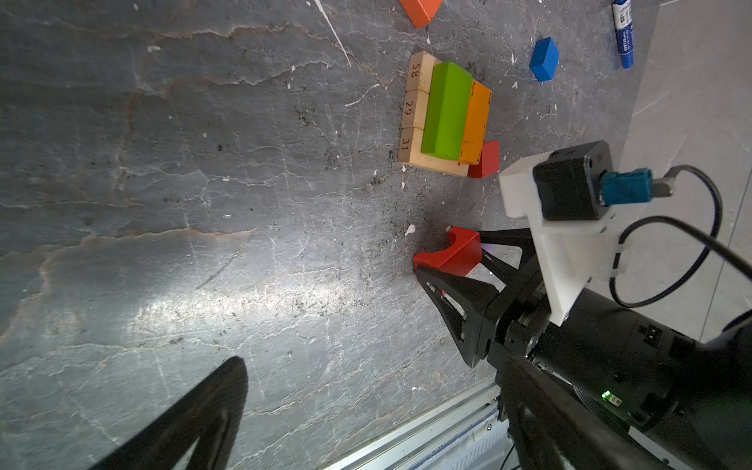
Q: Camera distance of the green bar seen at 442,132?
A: Roughly 7.6 in.
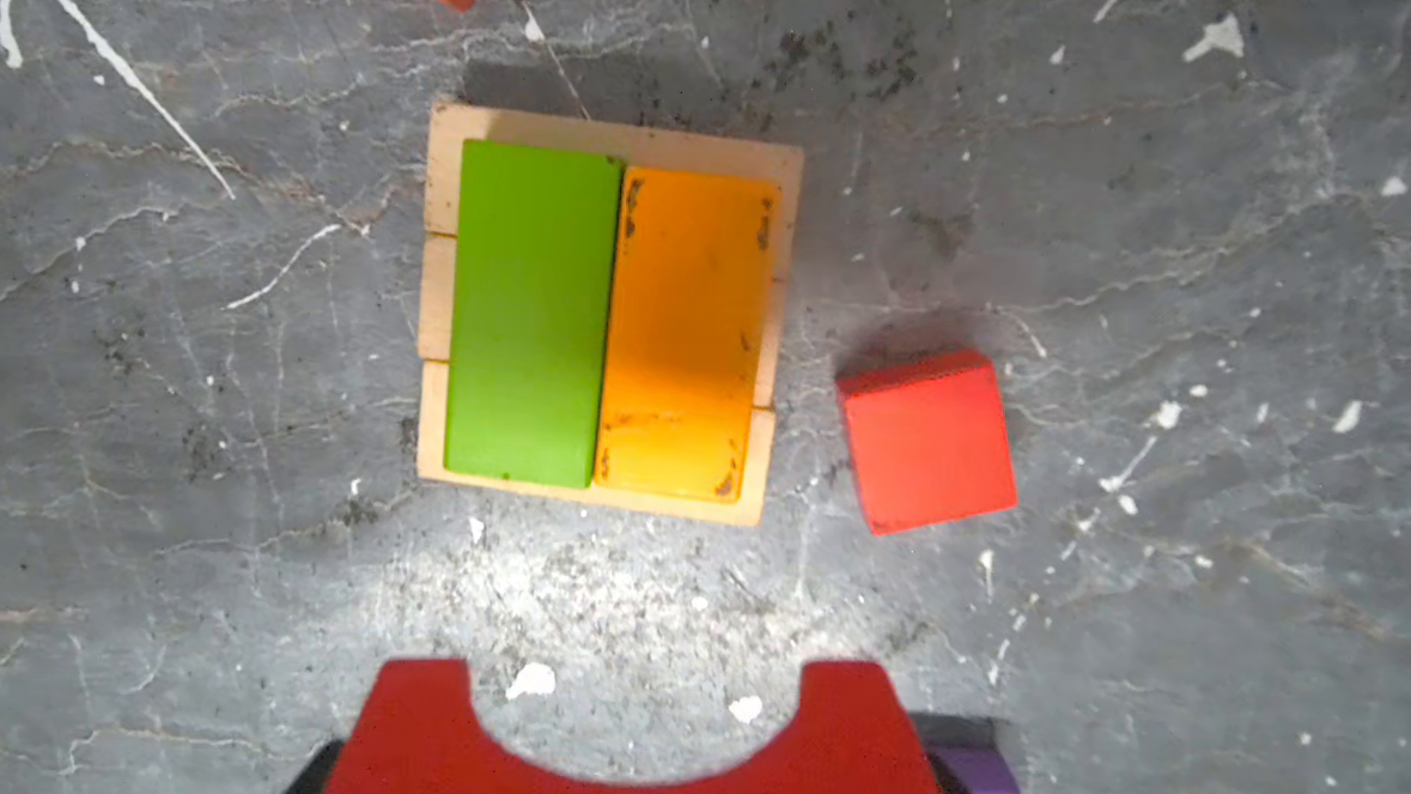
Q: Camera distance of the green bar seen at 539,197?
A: Roughly 5.8 in.
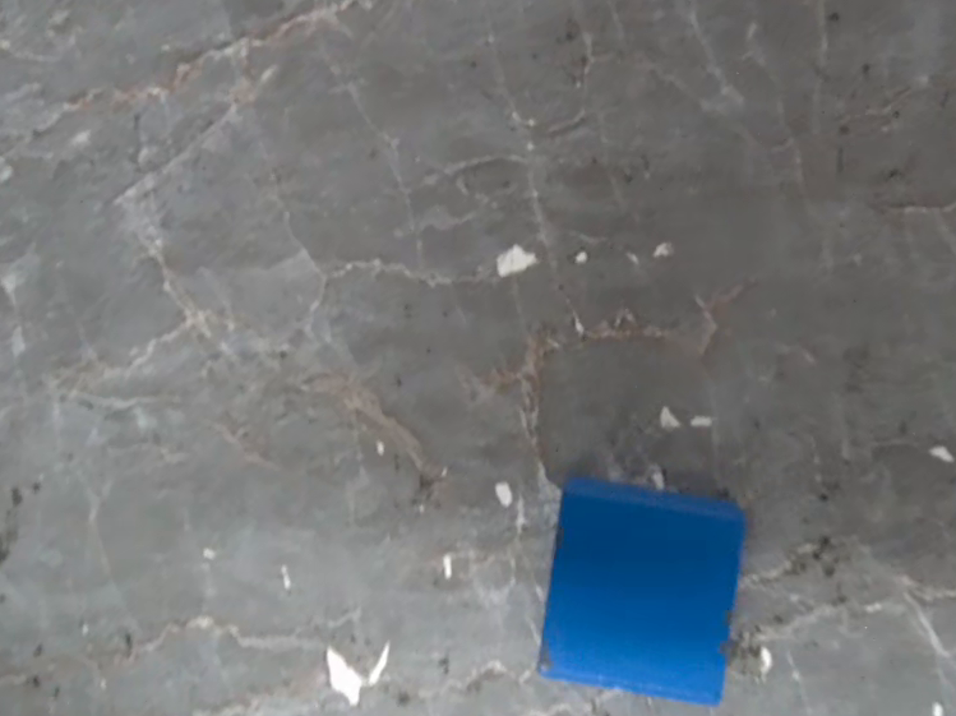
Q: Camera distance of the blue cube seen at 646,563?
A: Roughly 5.4 in.
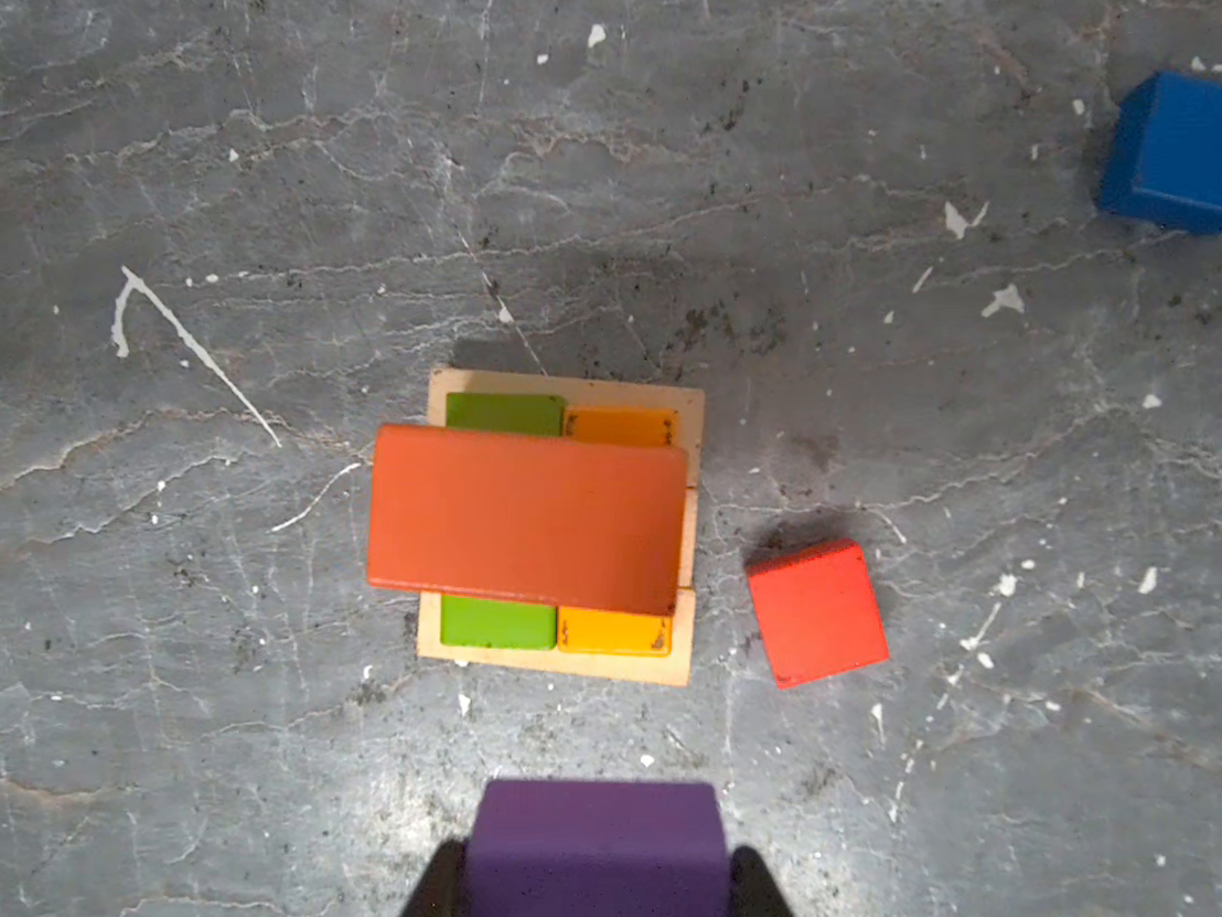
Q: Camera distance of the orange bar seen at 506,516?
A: Roughly 5.5 in.
